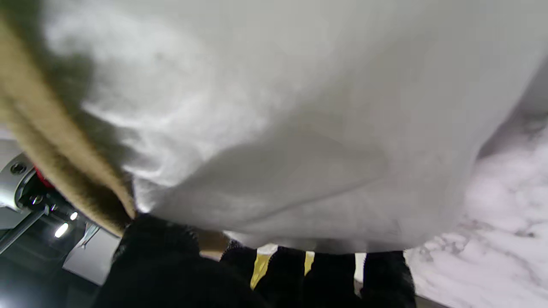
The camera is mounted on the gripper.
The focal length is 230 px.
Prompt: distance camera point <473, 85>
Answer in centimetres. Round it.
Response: Estimated at 9 centimetres.

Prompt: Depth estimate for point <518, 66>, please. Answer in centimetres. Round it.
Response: It's roughly 8 centimetres from the lens.

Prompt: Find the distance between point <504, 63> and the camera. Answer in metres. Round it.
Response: Looks like 0.08 metres.

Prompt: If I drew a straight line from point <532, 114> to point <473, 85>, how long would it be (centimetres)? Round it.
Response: I get 5 centimetres.

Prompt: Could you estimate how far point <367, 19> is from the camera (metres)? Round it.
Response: Maybe 0.08 metres.

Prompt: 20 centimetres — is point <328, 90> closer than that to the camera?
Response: Yes.

